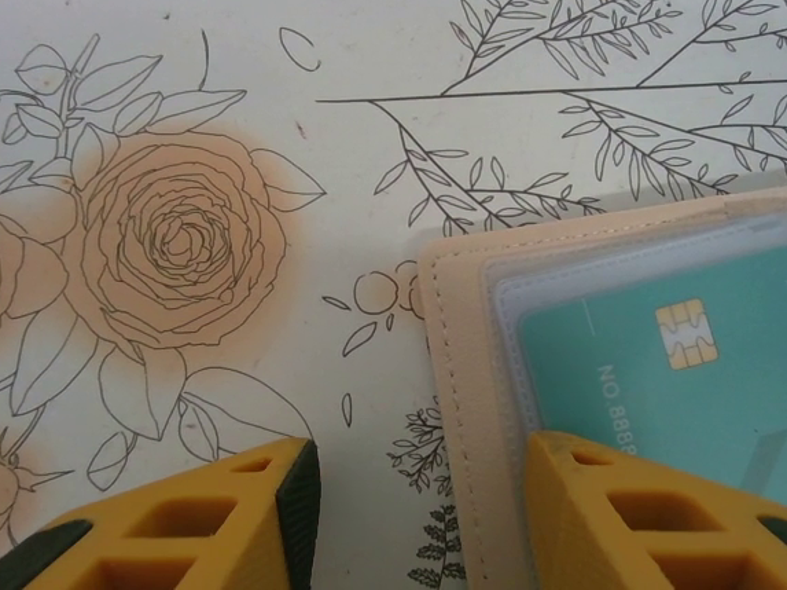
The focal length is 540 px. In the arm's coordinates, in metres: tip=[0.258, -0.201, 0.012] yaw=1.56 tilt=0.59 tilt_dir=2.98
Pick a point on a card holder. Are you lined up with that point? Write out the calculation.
Card holder: at (458, 344)
Spot straight below the gripper: (418, 454)
Error right in the image: about 0.008 m
Error up in the image: about 0.020 m
Image right, in the arm's axes = (cos(yaw), sin(yaw)) = (cos(1.56), sin(1.56)) = (0.011, 1.000)
Image up, in the arm's axes = (-sin(yaw), cos(yaw)) = (-1.000, 0.011)
Move = error right * image right + error up * image up = 0.008 * (0.011, 1.000) + 0.020 * (-1.000, 0.011) = (-0.020, 0.008) m
Target = tip + move = (0.258, -0.201) + (-0.020, 0.008) = (0.238, -0.193) m
Length of the move = sqrt((-0.020)^2 + 0.008^2) = 0.022 m
Lined up (within 0.02 m)? 0.022 >= 0.02, so no
